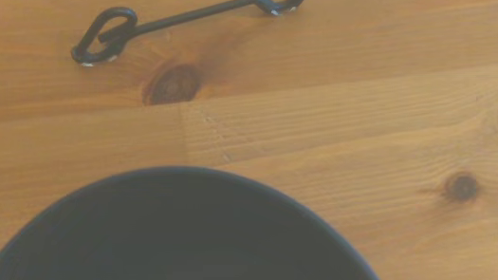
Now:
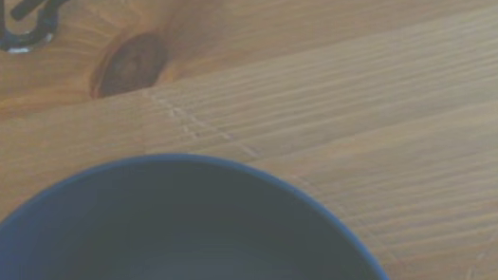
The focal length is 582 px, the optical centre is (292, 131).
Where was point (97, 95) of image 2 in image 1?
[148, 103]
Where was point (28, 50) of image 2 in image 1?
[93, 65]
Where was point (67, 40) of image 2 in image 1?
[125, 62]
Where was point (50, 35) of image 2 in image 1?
[114, 57]
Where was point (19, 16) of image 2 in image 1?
[102, 41]
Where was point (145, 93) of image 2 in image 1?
[185, 105]
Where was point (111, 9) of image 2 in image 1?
[159, 45]
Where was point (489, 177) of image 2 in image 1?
[410, 176]
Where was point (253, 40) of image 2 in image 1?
[262, 78]
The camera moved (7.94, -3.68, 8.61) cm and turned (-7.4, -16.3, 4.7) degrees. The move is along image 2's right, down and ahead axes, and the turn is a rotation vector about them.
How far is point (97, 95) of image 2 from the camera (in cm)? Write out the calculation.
In image 1: (148, 103)
Lens distortion: small
Corrected for the turn = (148, 103) rotated by (7.4, 16.3, -4.7) degrees = (311, 33)
Parallax in x = 311 - 97 = 214 px
Pixels from centre = 311 - 292 = 19 px
Depth = (focal length × move right - pixels from centre × move ahead) / parallax = (582 × 7.94 - 19 × 8.61) / 214 = (4621.08 - 163.59) / 214 = 4457.49 / 214 = 20.8 cm
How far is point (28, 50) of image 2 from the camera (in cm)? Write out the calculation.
In image 1: (93, 65)
Lens distortion: small
Corrected for the turn = (93, 65) rotated by (7.4, 16.3, -4.7) degrees = (256, 2)
Parallax in x = 256 - 28 = 228 px
Pixels from centre = 256 - 292 = -36 px
Depth = (focal length × move right - pixels from centre × move ahead) / parallax = (582 × 7.94 - (-36) × 8.61) / 228 = (4621.08 - (-309.96)) / 228 = 4931.04 / 228 = 21.6 cm
